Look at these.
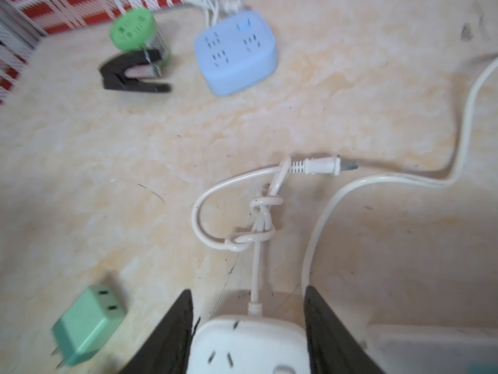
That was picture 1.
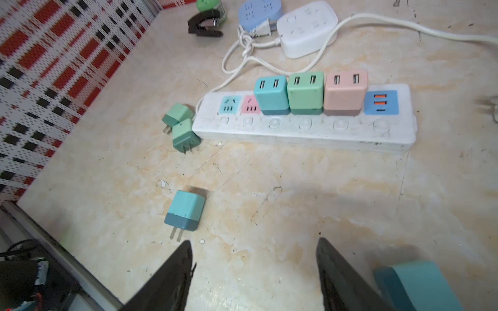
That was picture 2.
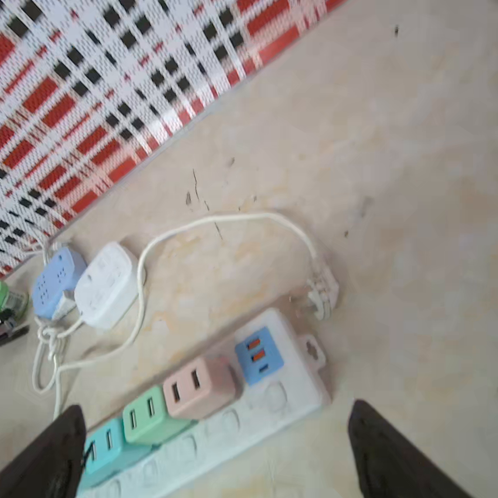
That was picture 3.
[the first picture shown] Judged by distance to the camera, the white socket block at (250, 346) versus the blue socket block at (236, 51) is closer.
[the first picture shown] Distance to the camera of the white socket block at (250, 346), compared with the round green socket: closer.
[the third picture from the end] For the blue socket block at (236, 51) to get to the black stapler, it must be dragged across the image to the left.
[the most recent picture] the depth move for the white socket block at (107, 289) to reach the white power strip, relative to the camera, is closer
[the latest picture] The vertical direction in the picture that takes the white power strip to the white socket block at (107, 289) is up.
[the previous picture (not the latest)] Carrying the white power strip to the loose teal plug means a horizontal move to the left in the frame.
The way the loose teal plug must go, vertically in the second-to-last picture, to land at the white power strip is up.
